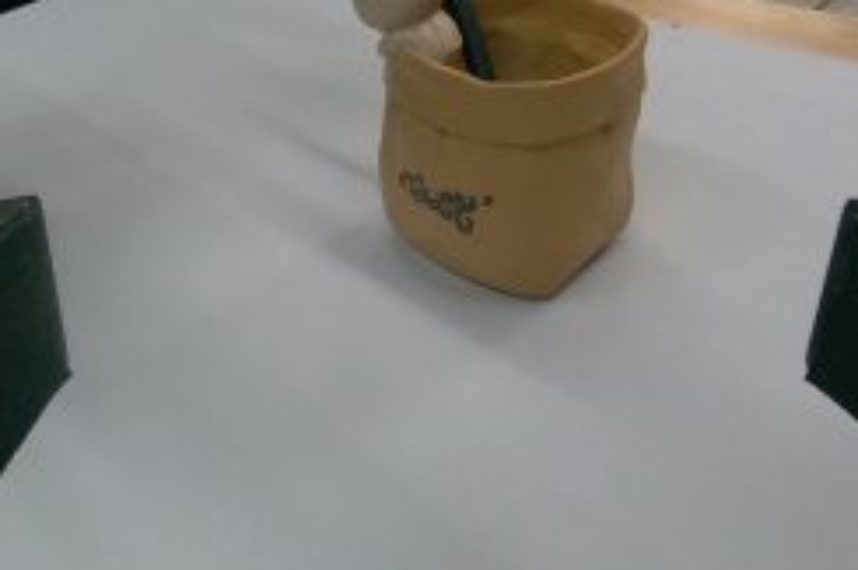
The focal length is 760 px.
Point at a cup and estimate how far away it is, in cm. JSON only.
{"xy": [513, 159], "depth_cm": 21.1}
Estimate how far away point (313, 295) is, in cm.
25.8
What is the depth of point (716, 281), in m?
0.241
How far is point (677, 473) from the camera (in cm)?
18.8
